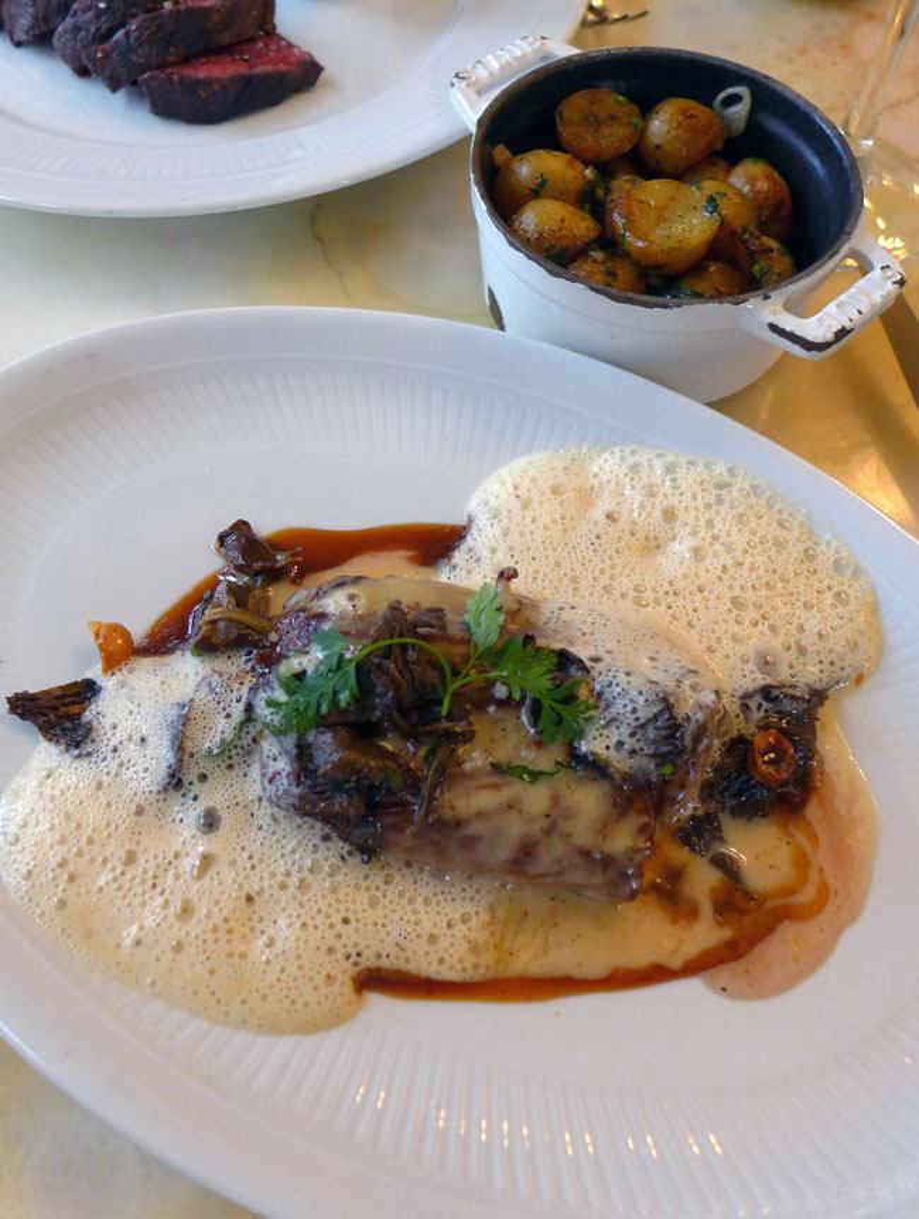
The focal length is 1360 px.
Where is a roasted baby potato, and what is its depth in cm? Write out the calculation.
Location: (666, 225)
Edge pixels: (619, 204), (710, 243)
Span in pixels = sqrt((710 - 619)^2 + (243 - 204)^2) = 99 px
Actual span ≈ 2.9 cm
Distance = focal length * actual span / span in pixels = 1360 * 2.9 / 99 = 39.8 cm
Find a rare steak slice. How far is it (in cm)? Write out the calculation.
Location: (231, 81)
Edge pixels: (147, 99), (318, 62)
Span in pixels = sqrt((318 - 147)^2 + (99 - 62)^2) = 175 px
Actual span ≈ 6.3 cm
Distance = focal length * actual span / span in pixels = 1360 * 6.3 / 175 = 49.0 cm
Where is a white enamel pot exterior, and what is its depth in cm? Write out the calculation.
Location: (648, 321)
Edge pixels: (457, 105), (873, 317)
Span in pixels = sqrt((873 - 457)^2 + (317 - 105)^2) = 467 px
Actual span ≈ 14.3 cm
Distance = focal length * actual span / span in pixels = 1360 * 14.3 / 467 = 41.6 cm
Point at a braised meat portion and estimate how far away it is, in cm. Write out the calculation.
Location: (453, 751)
Edge pixels: (277, 621), (639, 867)
Span in pixels = sqrt((639 - 277)^2 + (867 - 621)^2) = 438 px
Actual span ≈ 11.3 cm
Distance = focal length * actual span / span in pixels = 1360 * 11.3 / 438 = 35.1 cm
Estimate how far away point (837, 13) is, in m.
0.583
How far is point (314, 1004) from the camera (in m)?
0.348
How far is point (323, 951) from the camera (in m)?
0.356
